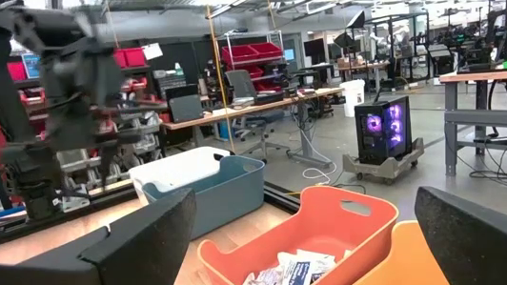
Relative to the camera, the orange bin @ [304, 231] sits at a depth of 44.1 centimetres.
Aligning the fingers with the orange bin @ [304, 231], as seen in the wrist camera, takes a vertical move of 21.3 centimetres down.
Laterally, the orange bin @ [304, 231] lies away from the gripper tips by 3.2 centimetres right.
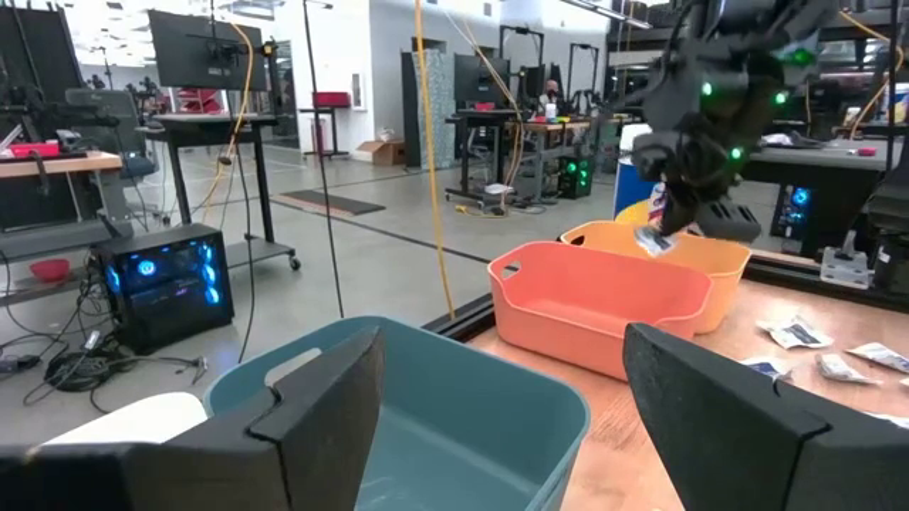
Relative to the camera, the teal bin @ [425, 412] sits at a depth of 34.8 centimetres.
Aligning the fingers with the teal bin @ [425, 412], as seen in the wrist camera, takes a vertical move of 17.2 centimetres down.
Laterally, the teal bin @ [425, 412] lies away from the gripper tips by 3.6 centimetres left.
